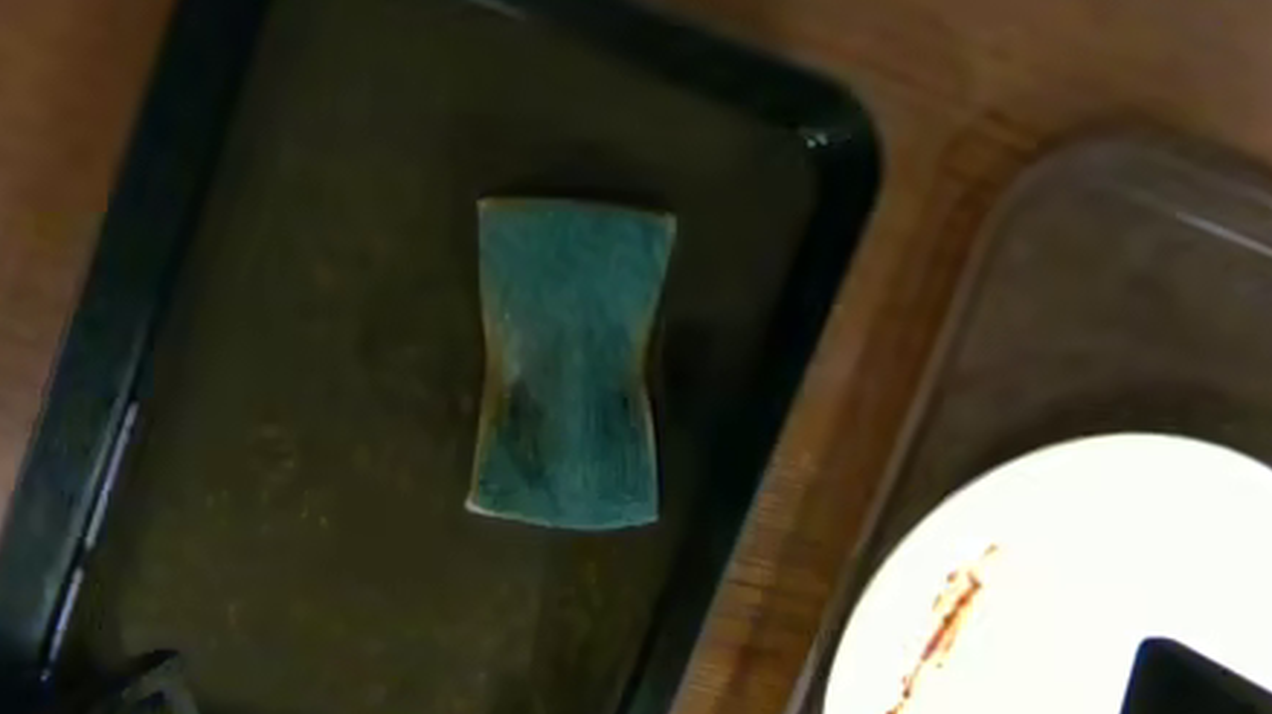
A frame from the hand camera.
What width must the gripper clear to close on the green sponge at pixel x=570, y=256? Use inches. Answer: 1.7 in
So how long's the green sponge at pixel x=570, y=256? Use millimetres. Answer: 91 mm
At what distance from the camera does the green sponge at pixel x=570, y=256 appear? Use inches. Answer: 10.2 in
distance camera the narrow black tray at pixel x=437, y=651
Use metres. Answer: 0.298 m
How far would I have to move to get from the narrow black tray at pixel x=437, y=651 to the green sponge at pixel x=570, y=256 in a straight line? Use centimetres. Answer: 13.5 cm
